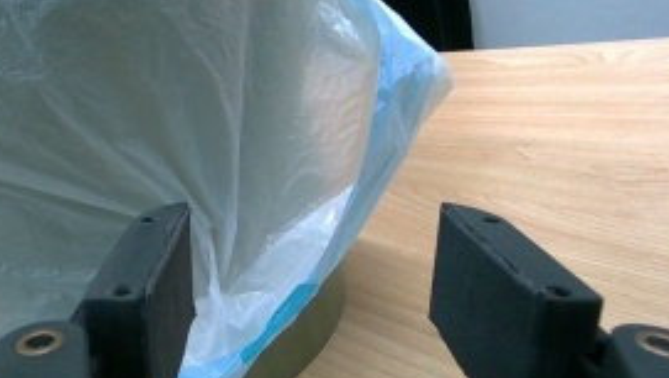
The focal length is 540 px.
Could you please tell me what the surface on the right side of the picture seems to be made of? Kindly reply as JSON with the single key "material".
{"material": "wood or wood-effect laminate"}
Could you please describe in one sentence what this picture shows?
Two dark gripper fingers are in front of a translucent plastic bag with a blue edge, which is draped over a rounded olive-coloured object on a light wood-grain surface.
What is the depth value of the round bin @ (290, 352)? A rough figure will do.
23 centimetres.
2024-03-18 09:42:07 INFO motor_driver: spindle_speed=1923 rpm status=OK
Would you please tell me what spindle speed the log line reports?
1923 rpm
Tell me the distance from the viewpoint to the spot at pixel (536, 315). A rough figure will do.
8 centimetres.
